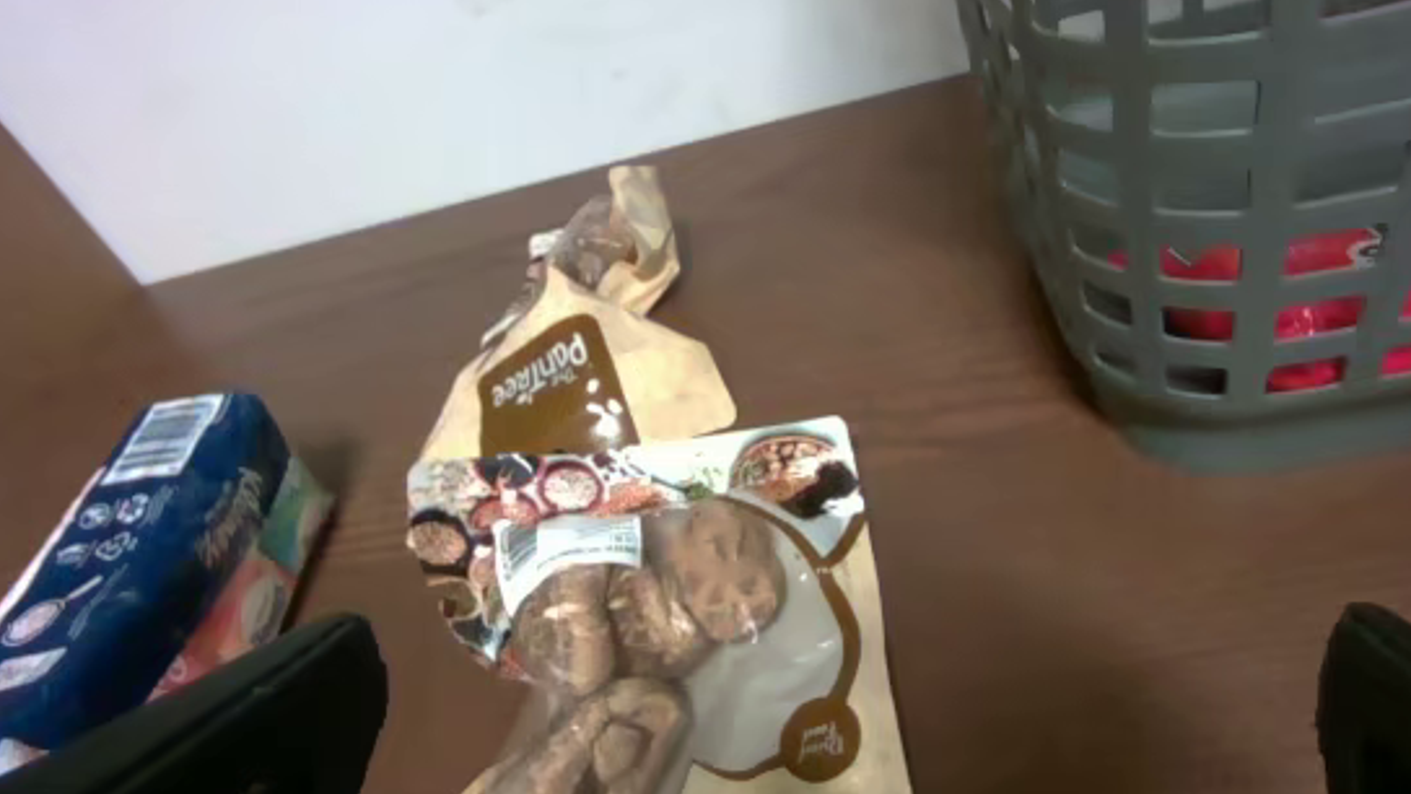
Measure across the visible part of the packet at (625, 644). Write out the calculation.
Real size ~ 12.8 cm
Opposite edges: (476, 658), (881, 621)
Size in the image = sqrt((881 - 476)**2 + (658 - 621)**2) = 407 px
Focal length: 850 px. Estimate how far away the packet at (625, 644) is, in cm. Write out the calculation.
Distance = focal length * real size / size in the image = 850 * 12.8 / 407 = 26.7 cm
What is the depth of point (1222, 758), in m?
0.220
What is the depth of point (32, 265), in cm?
61.7
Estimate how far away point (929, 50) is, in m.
0.587
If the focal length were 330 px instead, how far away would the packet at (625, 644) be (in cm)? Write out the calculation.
Distance = focal length * real size / size in the image = 330 * 12.8 / 407 = 10.4 cm
